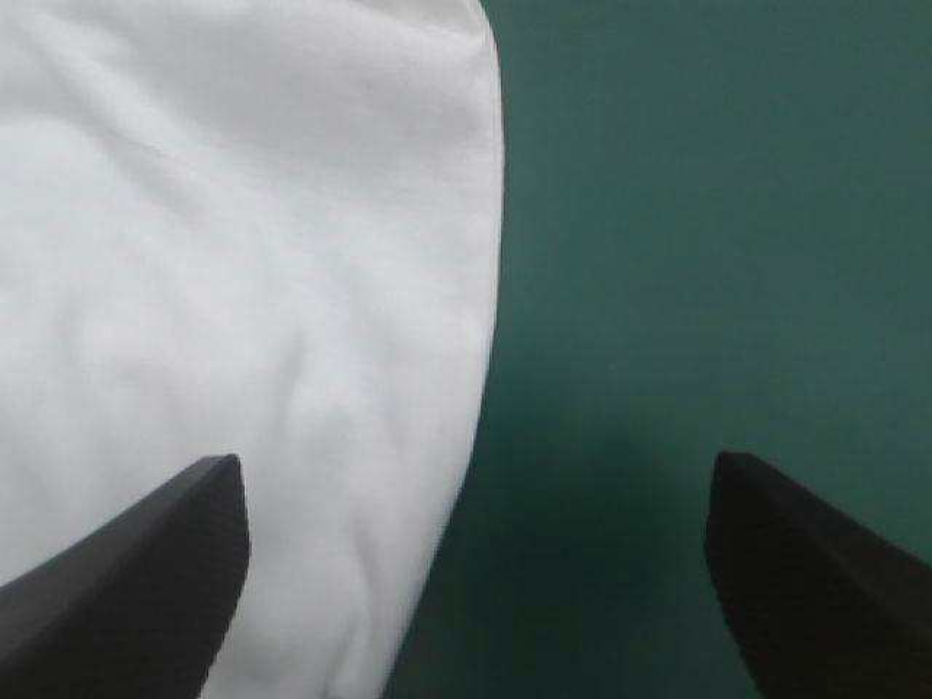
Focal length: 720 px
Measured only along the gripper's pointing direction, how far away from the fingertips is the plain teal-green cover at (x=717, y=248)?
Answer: Roughly 2.6 inches ahead of the tips.
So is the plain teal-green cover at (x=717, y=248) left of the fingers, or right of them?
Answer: It's right for the plain teal-green cover at (x=717, y=248).
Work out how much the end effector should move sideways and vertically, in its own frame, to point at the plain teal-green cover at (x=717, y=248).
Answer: Shift 2.3 inches to the right and 1.0 inches up.
